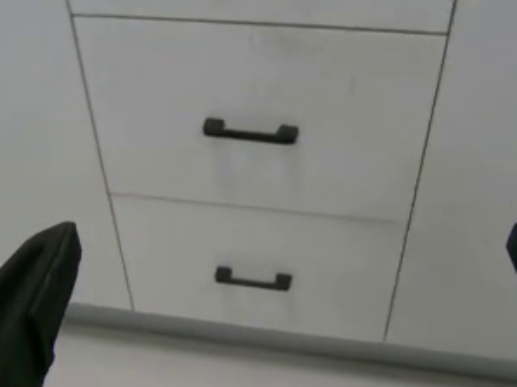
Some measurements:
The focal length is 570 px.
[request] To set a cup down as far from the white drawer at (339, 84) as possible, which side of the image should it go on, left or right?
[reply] left
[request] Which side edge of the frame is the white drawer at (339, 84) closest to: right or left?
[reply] right
